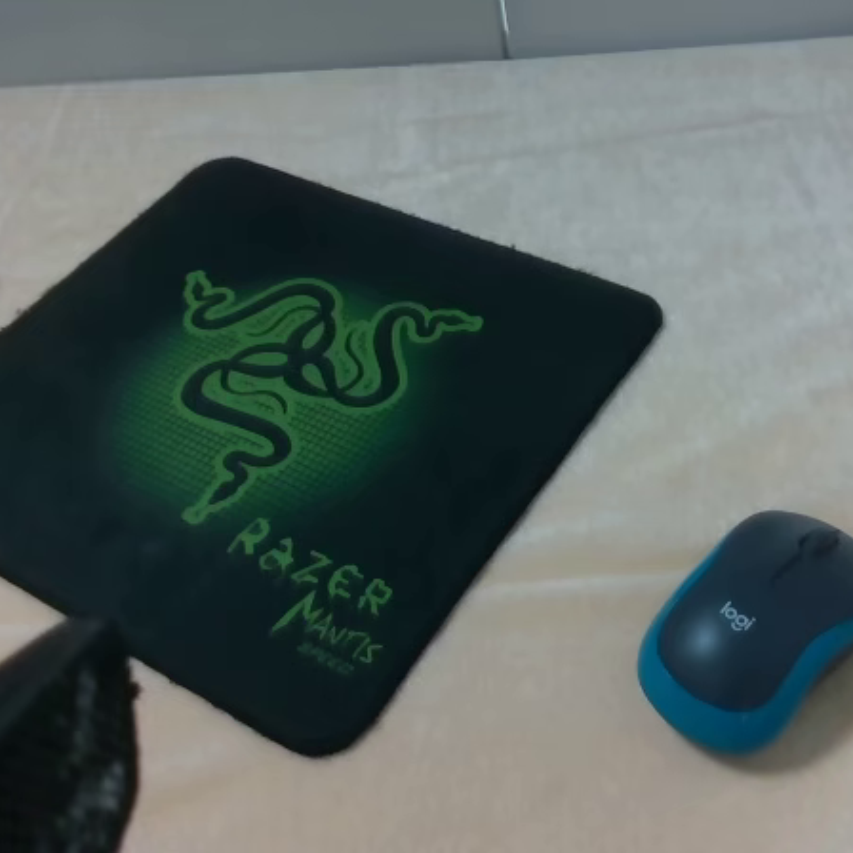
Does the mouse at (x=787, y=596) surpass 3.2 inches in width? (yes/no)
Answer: No
